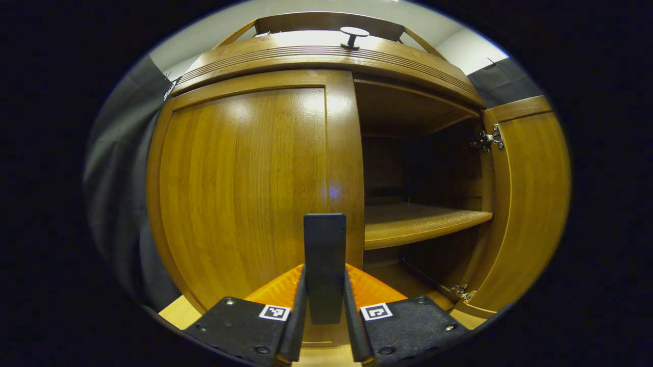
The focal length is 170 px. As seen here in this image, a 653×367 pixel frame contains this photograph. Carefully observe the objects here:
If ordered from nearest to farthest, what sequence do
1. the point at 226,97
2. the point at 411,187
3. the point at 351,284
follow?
the point at 351,284
the point at 226,97
the point at 411,187

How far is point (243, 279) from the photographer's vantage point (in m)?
0.139

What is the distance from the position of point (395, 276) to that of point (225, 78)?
67.5cm

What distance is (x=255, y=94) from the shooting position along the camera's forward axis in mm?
139

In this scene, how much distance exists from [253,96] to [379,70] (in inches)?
6.10

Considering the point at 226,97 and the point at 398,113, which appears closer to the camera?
the point at 226,97

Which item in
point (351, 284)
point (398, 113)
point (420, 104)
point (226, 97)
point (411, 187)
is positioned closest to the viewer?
point (351, 284)

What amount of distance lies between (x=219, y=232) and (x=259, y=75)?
20.4 centimetres

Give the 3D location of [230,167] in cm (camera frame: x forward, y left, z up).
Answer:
(14.0, 9.7, 2.1)

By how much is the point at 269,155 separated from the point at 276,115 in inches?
1.81

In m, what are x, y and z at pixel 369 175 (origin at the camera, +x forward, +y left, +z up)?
(0.478, -0.116, 0.037)

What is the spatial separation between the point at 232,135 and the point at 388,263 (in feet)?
2.092

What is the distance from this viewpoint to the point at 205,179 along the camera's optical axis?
0.136m

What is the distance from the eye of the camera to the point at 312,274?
4.34 inches

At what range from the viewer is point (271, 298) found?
0.246ft

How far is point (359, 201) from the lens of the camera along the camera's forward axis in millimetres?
155

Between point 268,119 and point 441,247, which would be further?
point 441,247

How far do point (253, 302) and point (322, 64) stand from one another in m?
0.258

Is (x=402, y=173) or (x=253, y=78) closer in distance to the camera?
(x=253, y=78)

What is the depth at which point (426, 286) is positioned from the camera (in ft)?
1.085

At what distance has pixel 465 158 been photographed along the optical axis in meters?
0.242

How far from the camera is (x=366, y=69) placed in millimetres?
150

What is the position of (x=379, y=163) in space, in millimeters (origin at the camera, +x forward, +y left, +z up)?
(478, -149, 79)
